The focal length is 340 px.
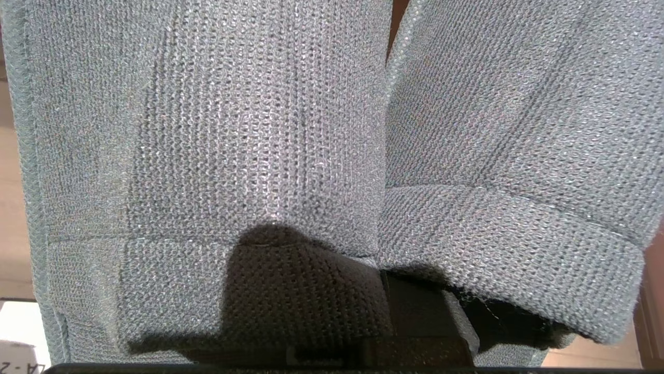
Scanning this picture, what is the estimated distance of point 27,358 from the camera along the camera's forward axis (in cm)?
36.9

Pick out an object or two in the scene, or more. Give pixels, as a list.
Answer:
- slippers [259,129]
